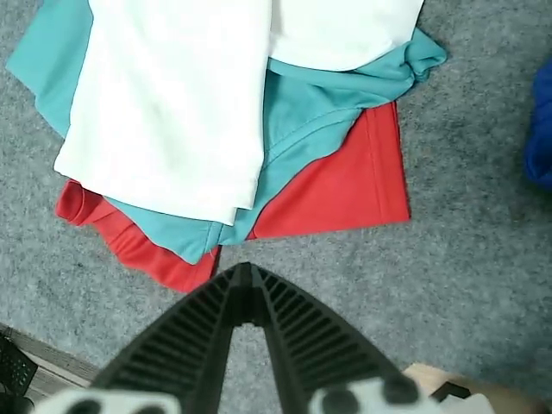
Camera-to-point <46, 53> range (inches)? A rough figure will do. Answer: ~12 in
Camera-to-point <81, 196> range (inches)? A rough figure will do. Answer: ~12 in
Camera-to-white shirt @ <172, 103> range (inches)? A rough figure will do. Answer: ~10 in
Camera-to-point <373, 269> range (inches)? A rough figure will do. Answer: ~10 in
